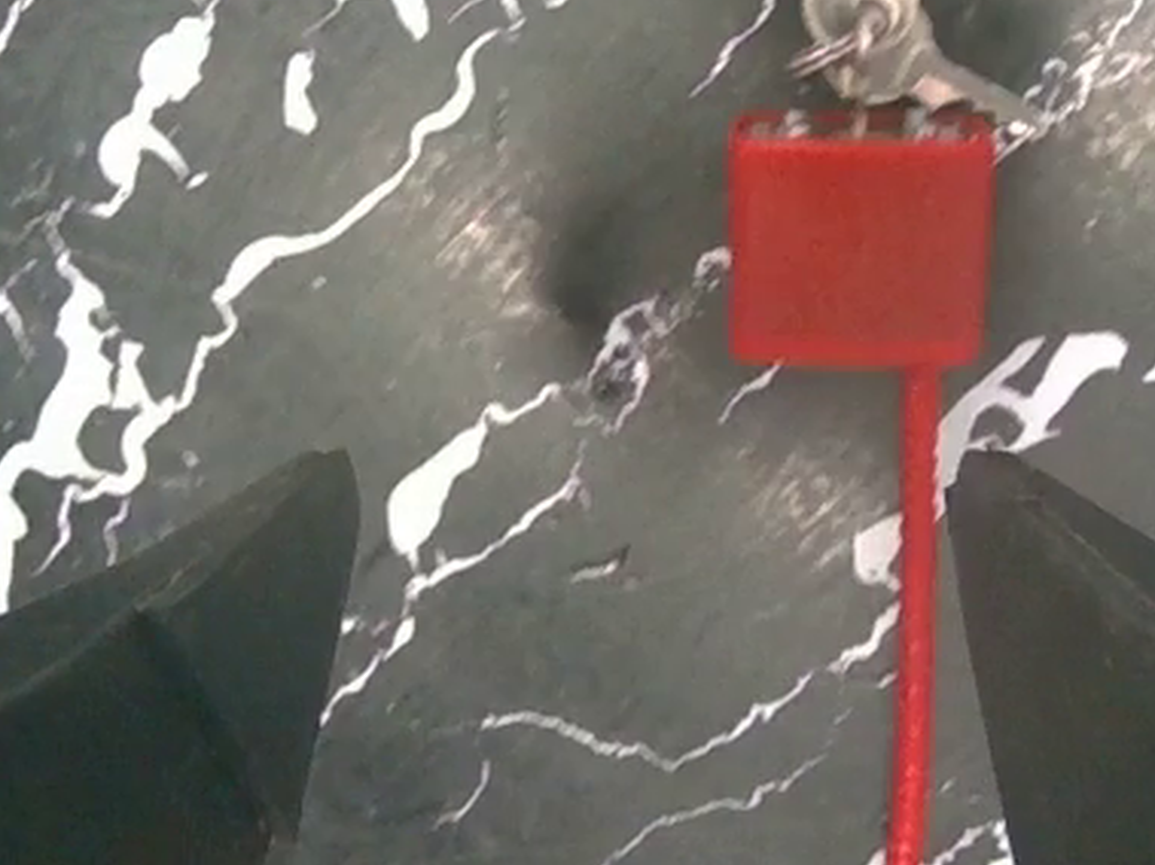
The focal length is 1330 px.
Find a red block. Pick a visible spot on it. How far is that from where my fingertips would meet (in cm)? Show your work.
Where the fingertips would meet: at (599, 463), depth ≈ 14.9 cm
Red block: at (860, 184), depth ≈ 16.5 cm
Ahead = object depth - fingertip depth = 16.5 - 14.9 = 1.6 cm
Right of the fingertips ≈ 3.2 cm
Down from the fingertips ≈ -3.3 cm
Total distance = √(ahead² + right² + down²) = √(1.6² + 3.2² + (-3.3)²) = 4.9 cm
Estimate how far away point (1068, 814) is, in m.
0.107
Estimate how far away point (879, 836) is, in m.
0.215
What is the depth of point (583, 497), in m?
0.204
